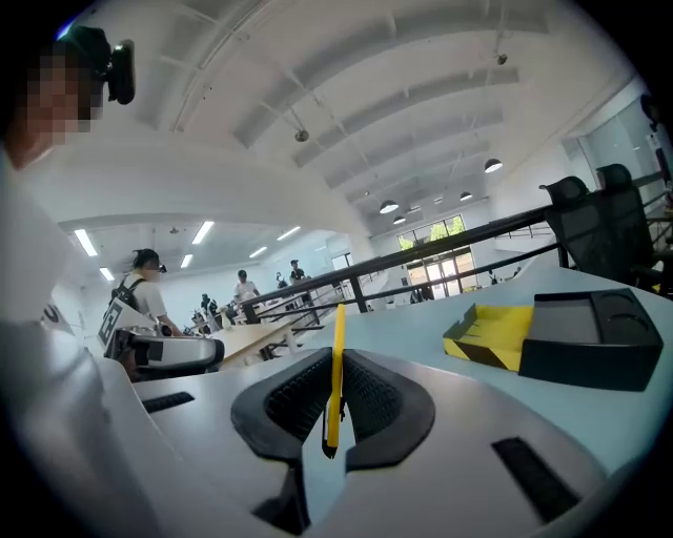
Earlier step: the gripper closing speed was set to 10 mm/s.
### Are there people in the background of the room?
Yes, there are.

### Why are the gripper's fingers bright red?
The gripper's fingers aren't red; they are black.

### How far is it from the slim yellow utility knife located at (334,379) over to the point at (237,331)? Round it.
approximately 175 cm

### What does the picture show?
A black gripper holds a slim yellow object over a light blue table with a black and yellow box on it, in a large white room with people and black railings in the background.

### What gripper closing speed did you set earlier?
The gripper closing speed was set to 10 mm/s.

